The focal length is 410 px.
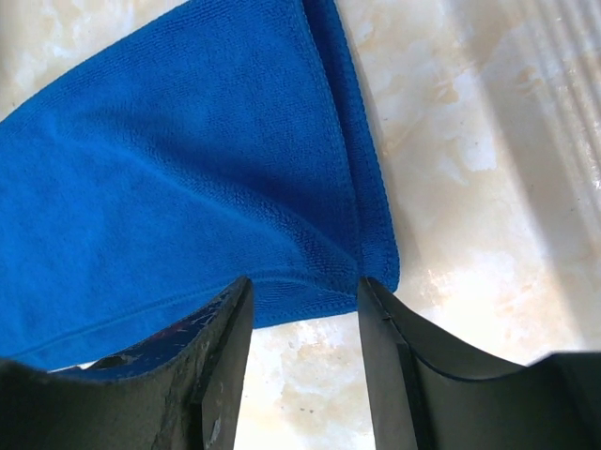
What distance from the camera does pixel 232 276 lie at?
210 mm

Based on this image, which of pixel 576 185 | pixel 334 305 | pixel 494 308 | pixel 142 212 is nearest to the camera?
pixel 576 185

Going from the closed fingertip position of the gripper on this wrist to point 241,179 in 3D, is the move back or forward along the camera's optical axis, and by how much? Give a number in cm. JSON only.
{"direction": "forward", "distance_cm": 4.1}

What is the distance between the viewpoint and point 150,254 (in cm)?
23.2

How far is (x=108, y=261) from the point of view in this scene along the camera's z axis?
0.810 feet

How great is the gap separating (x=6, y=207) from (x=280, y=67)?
0.217 metres

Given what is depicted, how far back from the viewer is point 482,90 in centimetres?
14.9

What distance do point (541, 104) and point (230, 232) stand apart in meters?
0.144

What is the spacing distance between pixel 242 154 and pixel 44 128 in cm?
12.5

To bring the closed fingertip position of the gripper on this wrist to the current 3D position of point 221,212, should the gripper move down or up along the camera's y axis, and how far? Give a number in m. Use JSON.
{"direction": "up", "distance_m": 0.028}

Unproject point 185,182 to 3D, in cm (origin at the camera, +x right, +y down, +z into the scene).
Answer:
(-5.3, -2.0, 19.0)

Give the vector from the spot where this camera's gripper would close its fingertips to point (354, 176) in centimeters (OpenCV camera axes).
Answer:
(2.1, -4.2, 2.5)

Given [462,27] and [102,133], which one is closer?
[462,27]

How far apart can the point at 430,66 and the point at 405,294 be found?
0.098m

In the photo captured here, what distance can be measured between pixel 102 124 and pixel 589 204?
224 mm

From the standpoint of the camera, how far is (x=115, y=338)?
0.270 m

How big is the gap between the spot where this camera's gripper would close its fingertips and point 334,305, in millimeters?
50

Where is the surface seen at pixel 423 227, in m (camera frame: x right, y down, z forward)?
(0.053, 0.001, 0.172)

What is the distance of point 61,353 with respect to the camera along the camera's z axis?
29.9 cm

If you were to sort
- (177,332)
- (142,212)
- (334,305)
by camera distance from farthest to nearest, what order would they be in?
(142,212), (334,305), (177,332)

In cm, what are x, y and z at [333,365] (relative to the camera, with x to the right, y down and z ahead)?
(1.8, 7.3, 21.1)

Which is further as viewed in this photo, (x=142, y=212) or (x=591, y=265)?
(x=142, y=212)

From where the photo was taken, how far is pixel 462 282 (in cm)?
17.2

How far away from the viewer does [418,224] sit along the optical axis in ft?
0.568

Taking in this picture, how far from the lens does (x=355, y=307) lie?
0.190 m

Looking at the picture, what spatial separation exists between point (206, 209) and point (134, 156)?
0.044m

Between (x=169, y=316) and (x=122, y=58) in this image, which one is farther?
(x=169, y=316)
